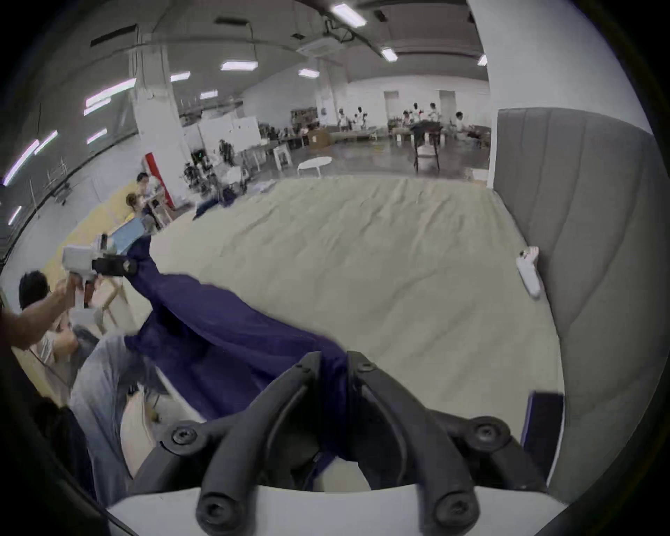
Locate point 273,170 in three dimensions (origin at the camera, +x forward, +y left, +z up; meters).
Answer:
(4.456, 1.533, 2.448)

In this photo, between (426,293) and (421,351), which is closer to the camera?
(421,351)

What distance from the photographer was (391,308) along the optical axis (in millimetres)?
326

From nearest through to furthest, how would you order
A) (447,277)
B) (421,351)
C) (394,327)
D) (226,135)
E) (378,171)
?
(421,351)
(394,327)
(447,277)
(378,171)
(226,135)

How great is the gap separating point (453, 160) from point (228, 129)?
5777 mm

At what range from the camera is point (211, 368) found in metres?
0.271

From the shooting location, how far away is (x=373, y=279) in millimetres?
386

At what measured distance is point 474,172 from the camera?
2395mm

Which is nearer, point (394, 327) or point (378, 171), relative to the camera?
point (394, 327)

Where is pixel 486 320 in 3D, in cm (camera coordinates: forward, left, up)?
(26.4, -25.6, -8.8)

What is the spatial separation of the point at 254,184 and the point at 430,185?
45.49 inches

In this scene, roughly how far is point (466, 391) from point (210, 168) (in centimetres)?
516.1

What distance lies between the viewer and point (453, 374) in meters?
0.218

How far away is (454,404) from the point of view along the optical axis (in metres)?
0.187

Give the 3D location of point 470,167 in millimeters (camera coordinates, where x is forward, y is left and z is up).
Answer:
(2665, -2377, 1775)

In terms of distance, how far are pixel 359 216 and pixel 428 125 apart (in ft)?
8.851

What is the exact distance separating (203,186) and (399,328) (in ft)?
14.487

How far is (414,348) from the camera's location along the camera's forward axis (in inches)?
10.35

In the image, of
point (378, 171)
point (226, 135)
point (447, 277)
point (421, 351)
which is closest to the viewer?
point (421, 351)

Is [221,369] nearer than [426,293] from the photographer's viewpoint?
Yes

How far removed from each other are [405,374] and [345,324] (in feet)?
0.413

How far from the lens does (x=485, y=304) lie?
11.33 inches

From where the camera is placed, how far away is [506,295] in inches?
11.31
